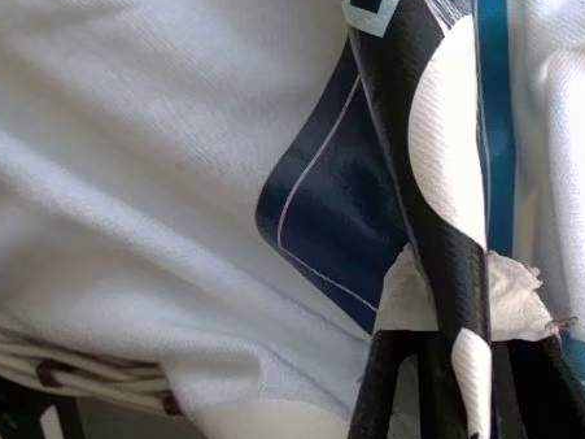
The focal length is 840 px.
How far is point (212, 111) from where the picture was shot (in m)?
0.14

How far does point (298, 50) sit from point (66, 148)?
0.05 metres

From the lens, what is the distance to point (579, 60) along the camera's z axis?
121 mm

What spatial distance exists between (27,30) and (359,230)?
2.80 inches

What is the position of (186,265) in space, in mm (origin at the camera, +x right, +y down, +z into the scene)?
(-18, 8, 149)

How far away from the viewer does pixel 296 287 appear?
142 millimetres

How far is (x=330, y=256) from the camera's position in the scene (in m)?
0.13

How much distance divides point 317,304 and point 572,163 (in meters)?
0.05

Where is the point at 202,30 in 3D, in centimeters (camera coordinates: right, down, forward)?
(-1.4, -3.1, 14.7)

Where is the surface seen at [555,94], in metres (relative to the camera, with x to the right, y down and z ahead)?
(0.037, -0.018, 0.119)

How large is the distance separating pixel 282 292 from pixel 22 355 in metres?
0.17

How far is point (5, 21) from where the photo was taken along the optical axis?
158mm

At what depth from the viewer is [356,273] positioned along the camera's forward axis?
0.13m

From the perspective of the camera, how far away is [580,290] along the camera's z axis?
109mm

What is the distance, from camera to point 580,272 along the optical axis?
11.0 cm

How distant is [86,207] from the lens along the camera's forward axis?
156mm

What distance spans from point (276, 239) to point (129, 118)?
0.116ft
